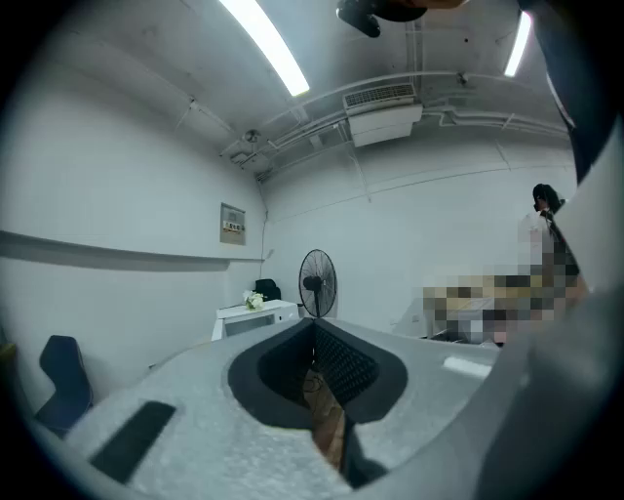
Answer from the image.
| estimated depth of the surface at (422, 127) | 1.8 meters |
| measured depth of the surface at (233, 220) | 2.0 meters |
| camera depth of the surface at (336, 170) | 2.3 meters |
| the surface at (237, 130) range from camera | 1.6 meters |
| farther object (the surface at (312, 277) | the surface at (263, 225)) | The surface at (263, 225) |
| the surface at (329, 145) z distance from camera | 2.3 meters |
